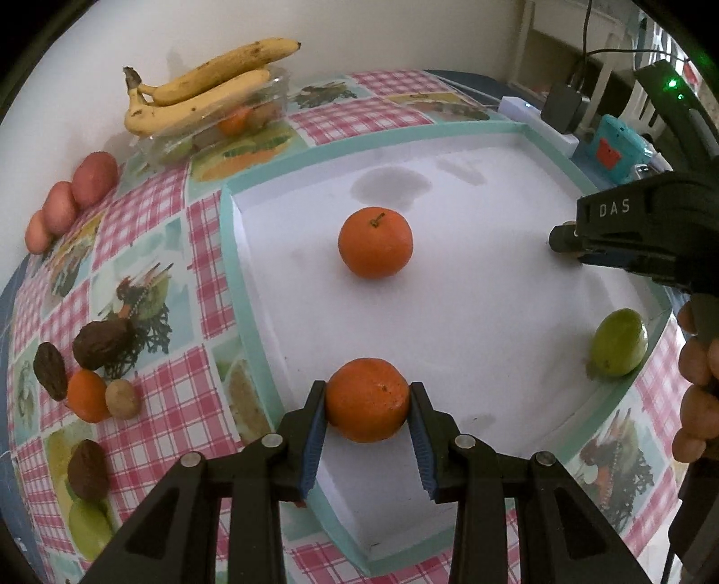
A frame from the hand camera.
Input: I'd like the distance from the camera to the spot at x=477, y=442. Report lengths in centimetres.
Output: 7.2 cm
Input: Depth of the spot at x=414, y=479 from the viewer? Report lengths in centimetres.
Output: 11.1 cm
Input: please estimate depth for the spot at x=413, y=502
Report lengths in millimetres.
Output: 107 mm
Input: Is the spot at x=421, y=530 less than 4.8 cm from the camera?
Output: no
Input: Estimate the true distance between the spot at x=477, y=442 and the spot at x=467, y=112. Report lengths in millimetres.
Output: 330 mm
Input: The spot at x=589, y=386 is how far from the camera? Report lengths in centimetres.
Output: 12.6 cm
